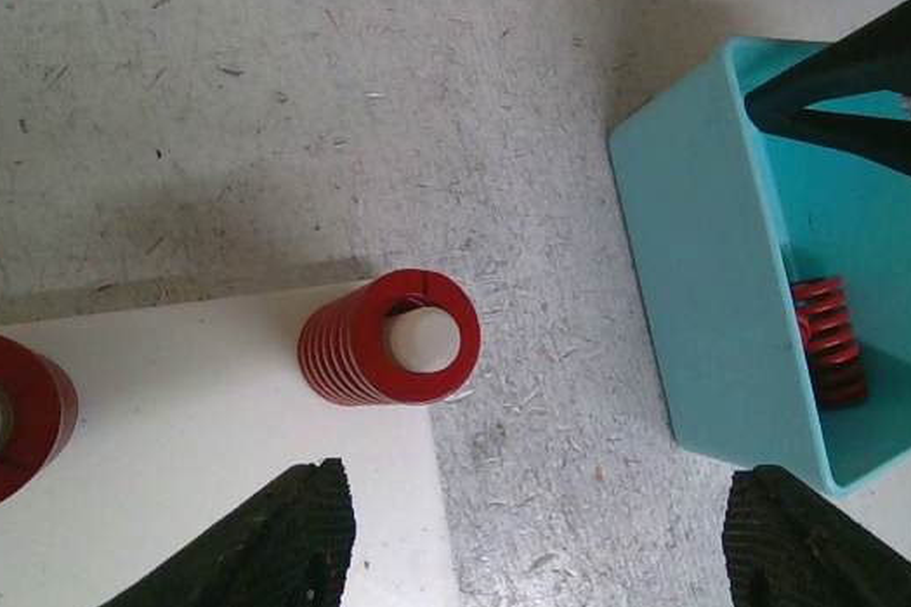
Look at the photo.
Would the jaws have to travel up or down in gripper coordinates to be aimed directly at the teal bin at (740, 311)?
down
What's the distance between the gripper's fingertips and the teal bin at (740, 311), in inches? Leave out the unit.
5.5
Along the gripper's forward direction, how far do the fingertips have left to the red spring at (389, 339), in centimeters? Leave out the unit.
4.8
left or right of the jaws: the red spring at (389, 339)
left
